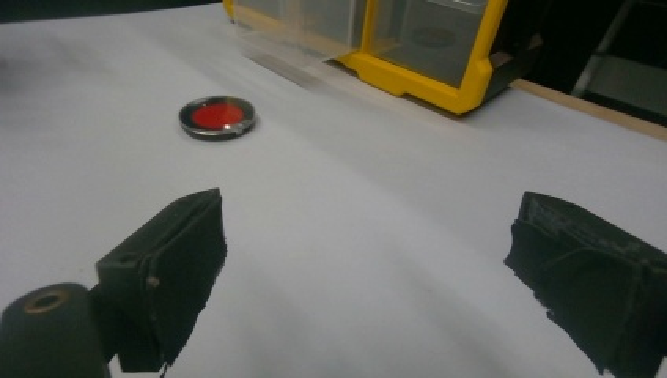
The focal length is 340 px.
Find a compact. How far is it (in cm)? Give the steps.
Position in the image: (219, 117)
Opposite edges: (180, 118), (255, 118)
Size in pixels = 255 - 180 = 75 px
Physical size ≈ 6.0 cm
Depth = focal length × physical size / size in pixels = 340 × 6.0 / 75 = 27.2 cm
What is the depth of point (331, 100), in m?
0.335
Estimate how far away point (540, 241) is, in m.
0.076
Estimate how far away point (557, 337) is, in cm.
16.2
